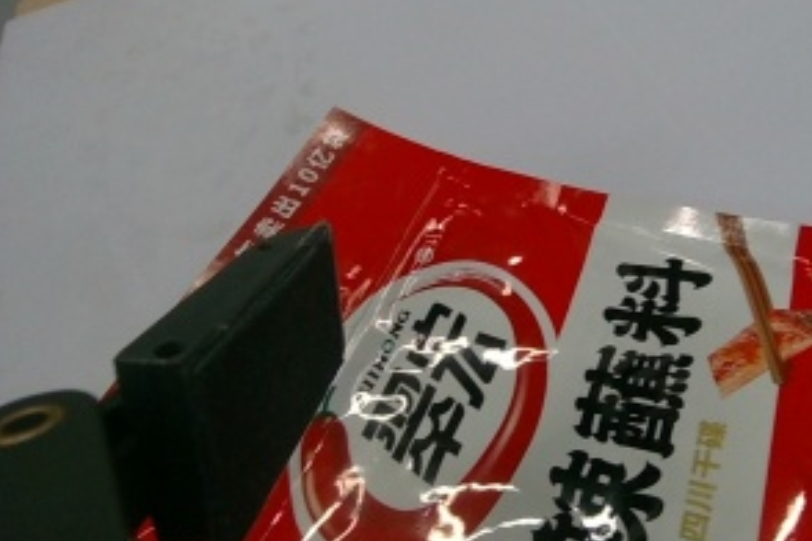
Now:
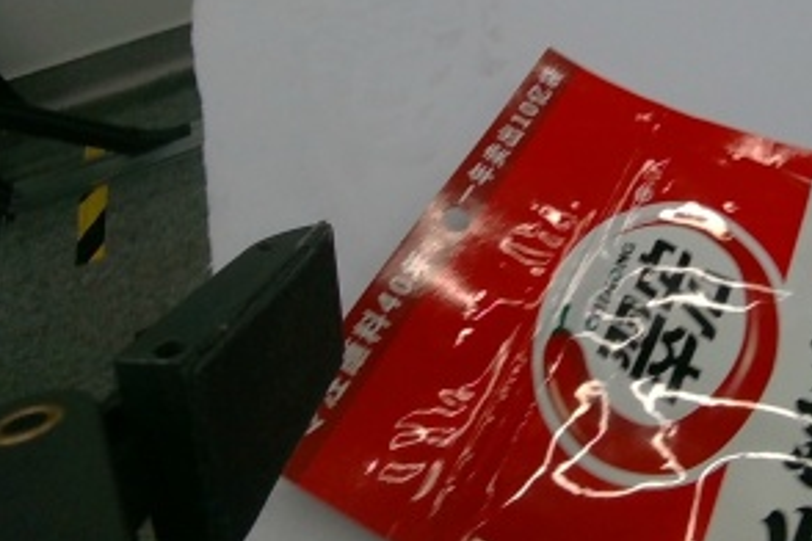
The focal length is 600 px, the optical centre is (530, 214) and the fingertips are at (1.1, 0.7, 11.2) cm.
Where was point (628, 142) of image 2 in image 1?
[413, 200]
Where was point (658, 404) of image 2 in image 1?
[418, 485]
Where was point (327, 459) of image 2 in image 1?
out of view
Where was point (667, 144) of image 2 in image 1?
[453, 199]
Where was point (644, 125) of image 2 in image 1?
[432, 180]
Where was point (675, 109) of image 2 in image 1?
[465, 159]
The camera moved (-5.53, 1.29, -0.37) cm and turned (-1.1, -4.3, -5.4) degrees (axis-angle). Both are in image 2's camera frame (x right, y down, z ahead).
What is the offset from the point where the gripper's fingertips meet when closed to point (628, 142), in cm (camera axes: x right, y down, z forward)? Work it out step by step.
In image 1: (413, 200)
Lens distortion: small
Without the rotation = (413, 200) rotated by (1.1, 4.3, 5.4) degrees = (461, 180)
Shift in x = 461 - 628 = -167 px
Pixels from centre = 461 - 530 = -69 px
Depth = (focal length * move right - pixels from centre * move ahead) / shift = (600 * (-5.53) - (-69) * (-0.37)) / (-167) = (-3318 - 25.53) / (-167) = -3343.53 / (-167) = 20.0 cm
Right of the camera = (x - centre x) * depth / focal length = (628 - 530) * 20.0 / 600 = 3.3 cm
Down from the camera = (y - centre y) * depth / focal length = (142 - 214) * 20.0 / 600 = -2.4 cm
From the fingertips = (right, down, depth) - fingertips = (3.3, -2.4, 20.0) - (1.1, 0.7, 11.2) = (2.2, -3.1, 8.8) cm
Between the fingers? no
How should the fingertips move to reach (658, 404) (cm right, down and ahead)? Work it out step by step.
In image 1: (418, 485)
Lens distortion: small
Without the rotation = (418, 485) rotated by (1.1, 4.3, 5.4) degrees = (441, 459)
Shift in x = 441 - 658 = -217 px
Pixels from centre = 441 - 530 = -89 px
Depth = (focal length * move right - pixels from centre * move ahead) / shift = (600 * (-5.53) - (-89) * (-0.37)) / (-217) = (-3318 - 32.93) / (-217) = -3350.93 / (-217) = 15.4 cm
Right of the camera = (x - centre x) * depth / focal length = (658 - 530) * 15.4 / 600 = 3.3 cm
Down from the camera = (y - centre y) * depth / focal length = (404 - 214) * 15.4 / 600 = 4.9 cm
From the fingertips = (right, down, depth) - fingertips = (3.3, 4.9, 15.4) - (1.1, 0.7, 11.2) = (2.2, 4.2, 4.2) cm
Between the fingers? no
